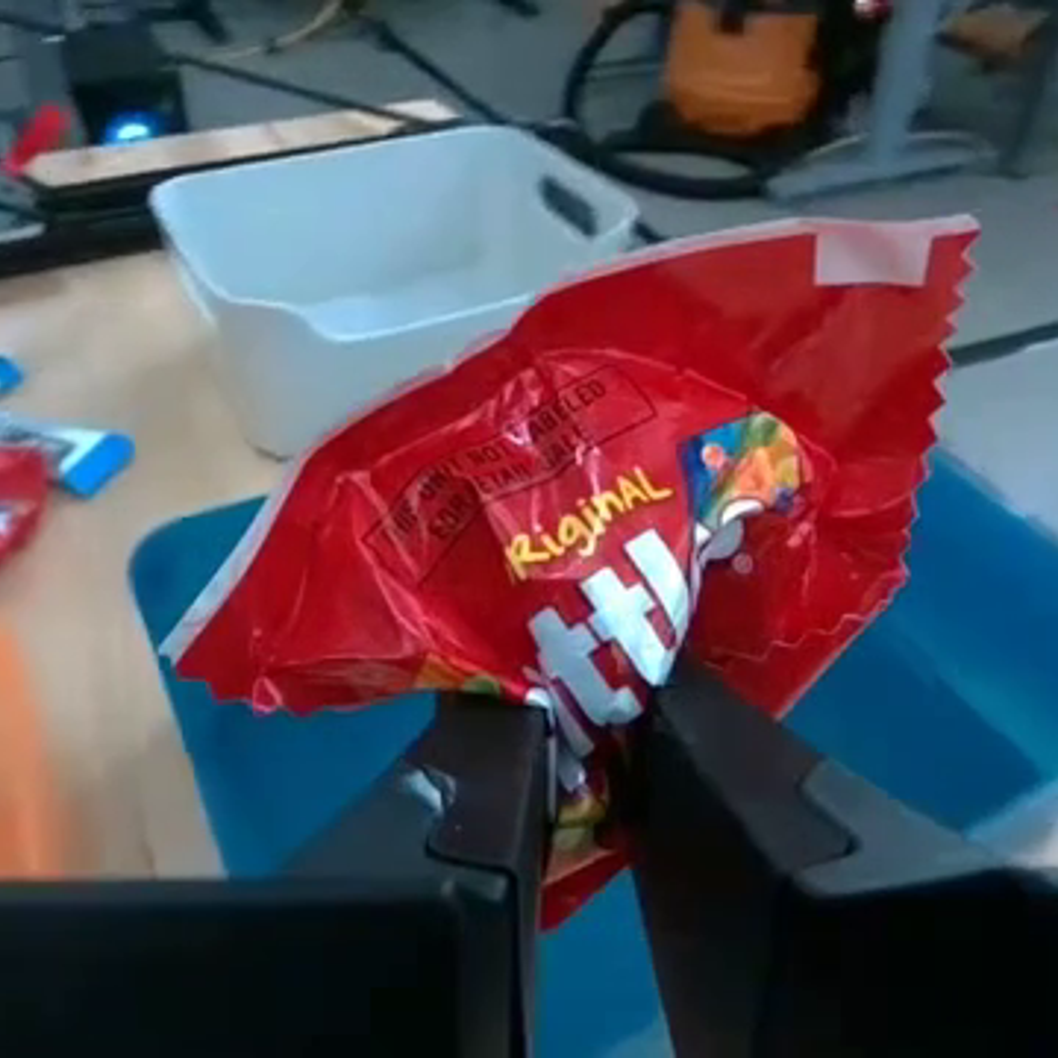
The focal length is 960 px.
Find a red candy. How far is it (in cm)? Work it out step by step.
Location: (650, 459)
Opposite edges: (480, 350), (805, 687)
Size in the image = √((805 − 480)² + (687 − 350)²) = 468 px
Real size ≈ 5.2 cm
Depth = focal length × real size ÷ size in the image = 960 × 5.2 ÷ 468 = 10.7 cm
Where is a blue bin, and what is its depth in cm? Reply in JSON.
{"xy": [1018, 674], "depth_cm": 31.0}
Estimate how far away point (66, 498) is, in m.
0.395
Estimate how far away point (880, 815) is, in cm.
6.6
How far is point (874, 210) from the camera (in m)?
2.666
